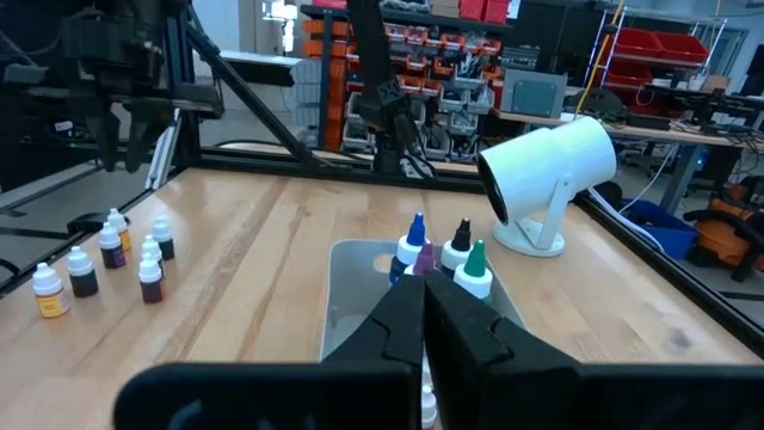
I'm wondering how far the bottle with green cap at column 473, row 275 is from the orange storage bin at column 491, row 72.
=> Estimated: 2140mm.
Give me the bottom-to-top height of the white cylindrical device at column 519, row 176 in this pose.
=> It's 170mm tall.
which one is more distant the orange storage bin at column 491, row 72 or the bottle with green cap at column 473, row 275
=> That would be the orange storage bin.
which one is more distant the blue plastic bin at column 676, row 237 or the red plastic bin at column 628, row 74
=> The red plastic bin is further away.
